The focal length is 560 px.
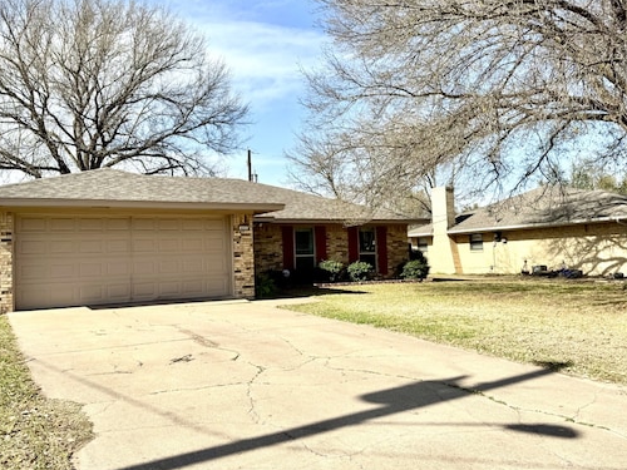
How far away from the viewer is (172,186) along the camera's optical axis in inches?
552

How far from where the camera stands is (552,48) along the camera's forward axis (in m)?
9.01

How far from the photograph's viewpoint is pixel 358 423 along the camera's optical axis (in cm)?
429

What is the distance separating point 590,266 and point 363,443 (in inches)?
792

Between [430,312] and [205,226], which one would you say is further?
[205,226]

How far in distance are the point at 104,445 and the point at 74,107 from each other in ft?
80.9

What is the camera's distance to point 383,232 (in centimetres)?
2096

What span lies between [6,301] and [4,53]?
16.8m

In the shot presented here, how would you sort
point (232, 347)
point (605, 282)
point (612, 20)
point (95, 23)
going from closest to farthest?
1. point (232, 347)
2. point (612, 20)
3. point (605, 282)
4. point (95, 23)

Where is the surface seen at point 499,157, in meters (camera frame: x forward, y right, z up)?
(11.73, 3.90, 1.63)

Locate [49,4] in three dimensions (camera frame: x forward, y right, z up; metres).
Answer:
(23.35, -11.31, 9.89)

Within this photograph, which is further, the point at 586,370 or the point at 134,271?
the point at 134,271

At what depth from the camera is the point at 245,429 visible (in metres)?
4.14

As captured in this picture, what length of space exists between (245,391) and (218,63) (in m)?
24.1

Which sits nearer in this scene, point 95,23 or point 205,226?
point 205,226

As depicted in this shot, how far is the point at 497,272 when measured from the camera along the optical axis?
83.0 feet

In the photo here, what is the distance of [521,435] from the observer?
4.04 metres

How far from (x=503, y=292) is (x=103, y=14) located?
20328mm

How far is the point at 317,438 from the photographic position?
3.96 metres

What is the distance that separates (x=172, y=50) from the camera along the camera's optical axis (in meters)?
26.0

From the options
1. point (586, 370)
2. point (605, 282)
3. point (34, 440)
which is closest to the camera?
point (34, 440)

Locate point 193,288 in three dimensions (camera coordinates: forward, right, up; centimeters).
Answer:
(1333, -286, -128)

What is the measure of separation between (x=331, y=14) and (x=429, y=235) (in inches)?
762
